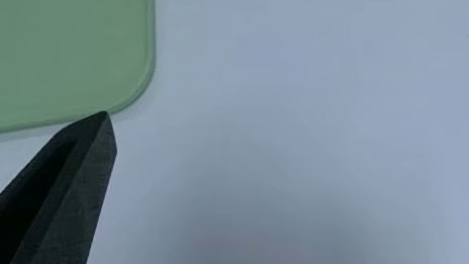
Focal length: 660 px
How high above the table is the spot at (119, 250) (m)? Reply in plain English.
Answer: Relative to the table, the height of the spot at (119, 250) is 0.000 metres.
